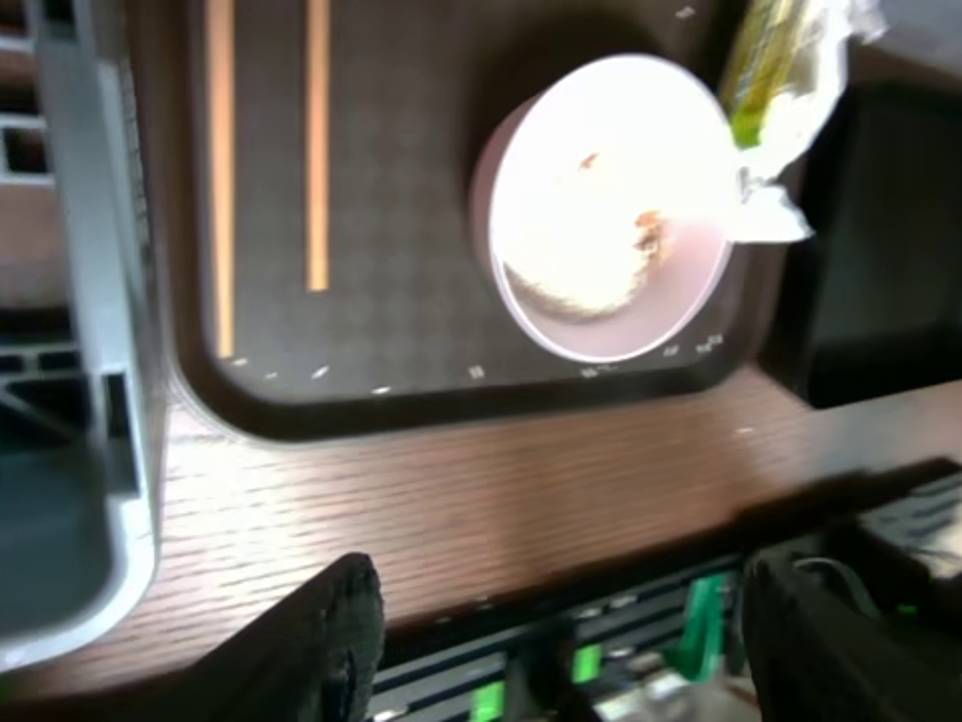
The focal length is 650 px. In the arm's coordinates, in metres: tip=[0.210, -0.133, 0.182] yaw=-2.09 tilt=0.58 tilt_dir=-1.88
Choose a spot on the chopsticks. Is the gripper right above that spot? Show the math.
Chopsticks: pixel (221, 181)
Spot straight below the gripper: (284, 306)
Error right in the picture ≈ -0.016 m
Error up in the picture ≈ 0.046 m
Picture right, in the arm's axes = (cos(yaw), sin(yaw)) = (cos(-2.09), sin(-2.09)) = (-0.496, -0.868)
Picture up, in the arm's axes = (-sin(yaw), cos(yaw)) = (0.868, -0.496)
Move = error right × picture right + error up × picture up = -0.016 × (-0.496, -0.868) + 0.046 × (0.868, -0.496) = (0.048, -0.009) m
Goal = tip + move = (0.210, -0.133) + (0.048, -0.009) = (0.258, -0.142) m
Distance to move = √(0.048² + (-0.009)²) = 0.049 m
Lined up (within 0.02 m)? 0.049 ≥ 0.02, so no
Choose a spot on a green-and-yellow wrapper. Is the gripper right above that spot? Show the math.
Green-and-yellow wrapper: pixel (780, 81)
Spot straight below the gripper: (284, 306)
Error right in the picture ≈ 0.200 m
Error up in the picture ≈ 0.085 m
Picture right, in the arm's axes = (cos(yaw), sin(yaw)) = (cos(-2.09), sin(-2.09)) = (-0.496, -0.868)
Picture up, in the arm's axes = (-sin(yaw), cos(yaw)) = (0.868, -0.496)
Move = error right × picture right + error up × picture up = 0.200 × (-0.496, -0.868) + 0.085 × (0.868, -0.496) = (-0.025, -0.216) m
Goal = tip + move = (0.210, -0.133) + (-0.025, -0.216) = (0.185, -0.349) m
Distance to move = √((-0.025)² + (-0.216)²) = 0.217 m
Lined up (within 0.02 m)? 0.217 ≥ 0.02, so no
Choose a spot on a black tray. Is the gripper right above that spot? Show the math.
Black tray: pixel (904, 221)
Spot straight below the gripper: (284, 306)
Error right in the picture ≈ 0.389 m
Error up in the picture ≈ 0.010 m
Picture right, in the arm's axes = (cos(yaw), sin(yaw)) = (cos(-2.09), sin(-2.09)) = (-0.496, -0.868)
Picture up, in the arm's axes = (-sin(yaw), cos(yaw)) = (0.868, -0.496)
Move = error right × picture right + error up × picture up = 0.389 × (-0.496, -0.868) + 0.010 × (0.868, -0.496) = (-0.184, -0.343) m
Goal = tip + move = (0.210, -0.133) + (-0.184, -0.343) = (0.026, -0.476) m
Distance to move = √((-0.184)² + (-0.343)²) = 0.389 m
Lined up (within 0.02 m)? 0.389 ≥ 0.02, so no
